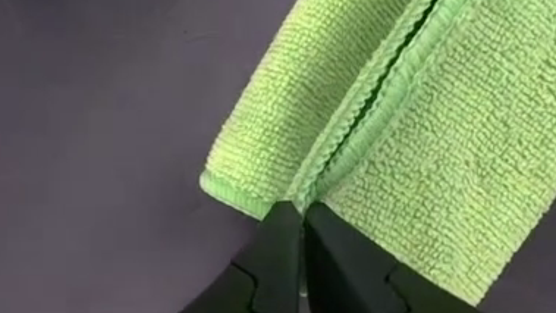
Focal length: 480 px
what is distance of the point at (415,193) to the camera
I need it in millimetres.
The depth is 137 mm.
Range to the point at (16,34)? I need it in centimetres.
Depth: 16.4 cm.
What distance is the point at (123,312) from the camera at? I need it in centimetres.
I'd say 16.9 cm.
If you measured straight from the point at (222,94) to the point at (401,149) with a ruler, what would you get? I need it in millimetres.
~63 mm
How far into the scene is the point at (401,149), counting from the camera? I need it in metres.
Roughly 0.134 m.
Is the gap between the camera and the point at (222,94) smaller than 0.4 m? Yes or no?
yes
